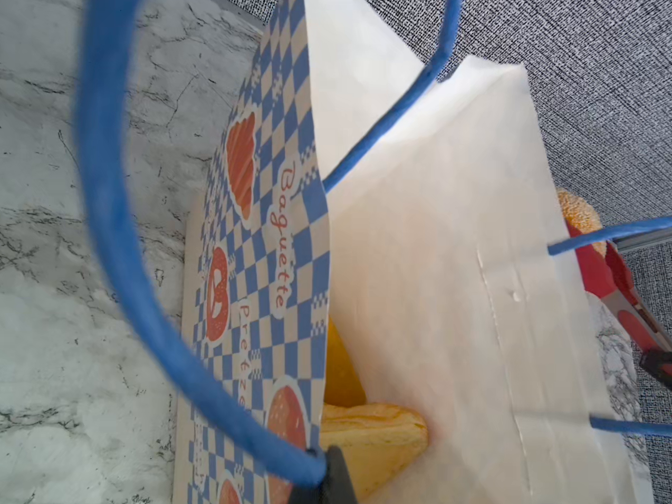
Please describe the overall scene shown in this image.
The view looks closely into an open paper bag with blue handles and a checkered, illustrated front, with yellowish items inside. The bag rests on a pale, marble-patterned surface beside a grey textured backdrop. At the right edge, a red and grey gripper-like device is near a golden, seeded item.
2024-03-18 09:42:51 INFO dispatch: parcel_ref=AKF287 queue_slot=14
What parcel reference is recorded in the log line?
AKF287
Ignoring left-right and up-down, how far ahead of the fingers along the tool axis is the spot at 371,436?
Still 0.086 metres.
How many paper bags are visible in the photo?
There is one paper bag.
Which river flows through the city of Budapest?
The Danube flows through Budapest.
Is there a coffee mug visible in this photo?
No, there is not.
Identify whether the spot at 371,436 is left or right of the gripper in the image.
Right!
